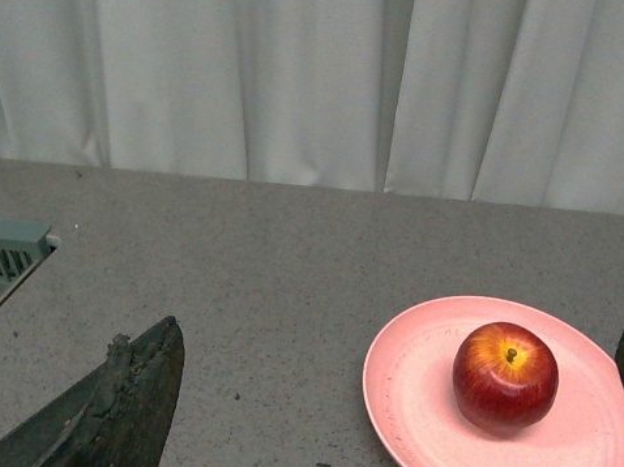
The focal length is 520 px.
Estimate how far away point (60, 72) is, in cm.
71.6
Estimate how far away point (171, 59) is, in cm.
68.0
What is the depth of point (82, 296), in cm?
53.5
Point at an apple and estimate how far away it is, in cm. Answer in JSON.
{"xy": [503, 364], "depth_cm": 38.9}
